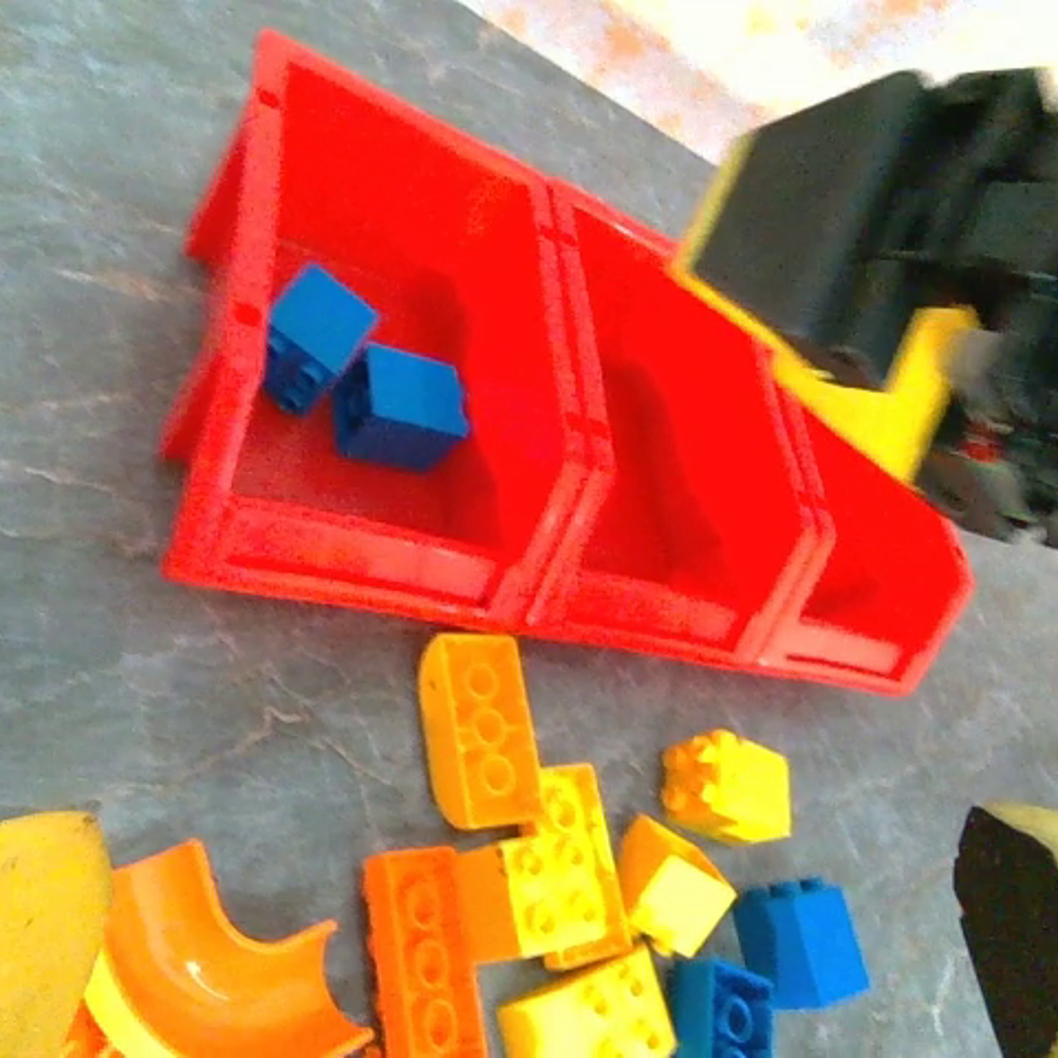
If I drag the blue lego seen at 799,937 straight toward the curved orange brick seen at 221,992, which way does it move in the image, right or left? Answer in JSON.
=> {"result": "left"}
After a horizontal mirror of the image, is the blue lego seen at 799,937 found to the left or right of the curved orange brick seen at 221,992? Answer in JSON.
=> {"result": "left"}
